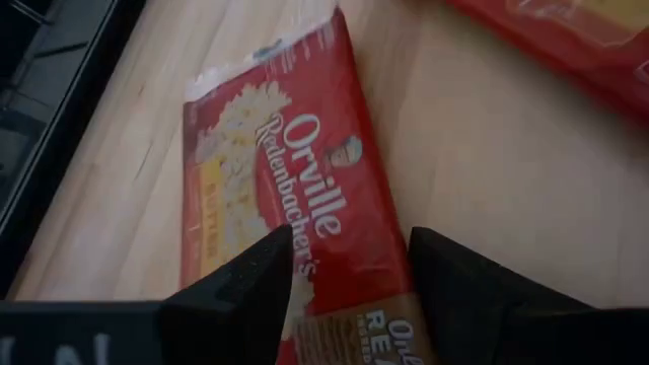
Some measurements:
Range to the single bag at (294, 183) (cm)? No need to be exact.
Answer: 13 centimeters.
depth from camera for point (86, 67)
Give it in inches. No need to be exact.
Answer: 11 inches.
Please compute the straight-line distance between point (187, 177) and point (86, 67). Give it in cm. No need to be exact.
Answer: 20 centimeters.
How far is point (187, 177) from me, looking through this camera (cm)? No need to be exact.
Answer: 16 centimeters.
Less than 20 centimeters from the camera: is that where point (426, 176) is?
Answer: Yes.
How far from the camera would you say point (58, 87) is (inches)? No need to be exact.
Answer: 11 inches.
